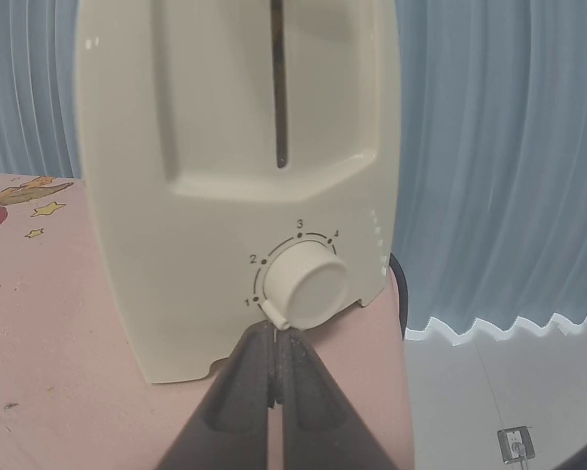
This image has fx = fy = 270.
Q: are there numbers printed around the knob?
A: Yes, there are numbers printed around the knob.
Q: Would you say the dial at <303, 284> lies more than 200 mm from where the camera is? (yes/no)
A: no
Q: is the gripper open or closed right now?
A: The gripper looks closed, or very nearly so, with its two dark fingers together.
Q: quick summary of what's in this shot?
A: A dark gripper is reaching toward the knob of a cream toaster on a pink surface, with a blue-grey curtain behind it.
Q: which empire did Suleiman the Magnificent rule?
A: Suleiman the Magnificent ruled the Ottoman Empire.
Q: How much more distant than the spot at <301, 166> is the spot at <488, 25>?
A: 401 mm
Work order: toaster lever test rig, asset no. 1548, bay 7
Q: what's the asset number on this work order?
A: The asset number is 1548.
